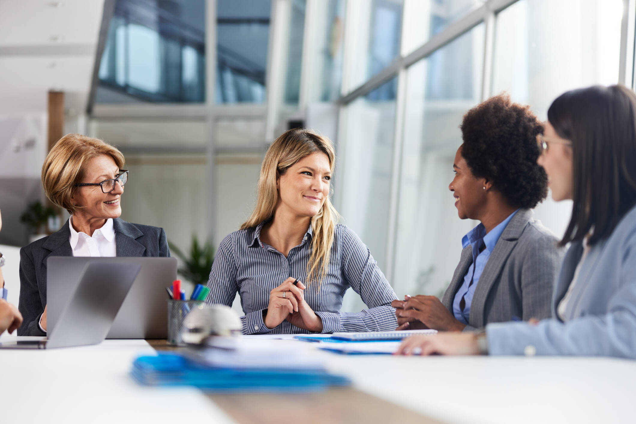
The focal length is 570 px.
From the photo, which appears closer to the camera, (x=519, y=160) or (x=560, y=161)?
(x=560, y=161)

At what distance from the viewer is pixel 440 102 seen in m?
4.18

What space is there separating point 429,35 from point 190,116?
565 centimetres

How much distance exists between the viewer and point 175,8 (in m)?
9.07

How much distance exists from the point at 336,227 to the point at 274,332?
584 millimetres

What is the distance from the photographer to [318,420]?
671 millimetres

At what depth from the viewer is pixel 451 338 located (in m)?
1.21

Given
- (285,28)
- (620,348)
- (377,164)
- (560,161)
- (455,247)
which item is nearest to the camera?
(620,348)

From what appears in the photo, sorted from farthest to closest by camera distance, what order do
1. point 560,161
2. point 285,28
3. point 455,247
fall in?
point 285,28, point 455,247, point 560,161

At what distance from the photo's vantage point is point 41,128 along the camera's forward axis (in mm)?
7559

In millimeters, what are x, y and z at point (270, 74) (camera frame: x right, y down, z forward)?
(-763, -2226, 9156)

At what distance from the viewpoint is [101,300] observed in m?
1.45

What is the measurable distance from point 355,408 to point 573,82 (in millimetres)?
2393

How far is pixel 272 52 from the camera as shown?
9.11 m

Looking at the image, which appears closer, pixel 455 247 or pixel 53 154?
pixel 53 154

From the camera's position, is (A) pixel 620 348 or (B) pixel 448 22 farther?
(B) pixel 448 22

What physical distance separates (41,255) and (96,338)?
100 centimetres

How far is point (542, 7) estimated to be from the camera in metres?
2.93

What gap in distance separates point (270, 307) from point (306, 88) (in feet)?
20.6

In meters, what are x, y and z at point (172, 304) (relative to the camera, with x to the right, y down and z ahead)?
(-0.40, 0.26, 1.57)

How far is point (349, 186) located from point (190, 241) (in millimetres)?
3484

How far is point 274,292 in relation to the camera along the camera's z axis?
7.02ft

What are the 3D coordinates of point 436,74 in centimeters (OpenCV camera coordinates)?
(89, -103, 426)
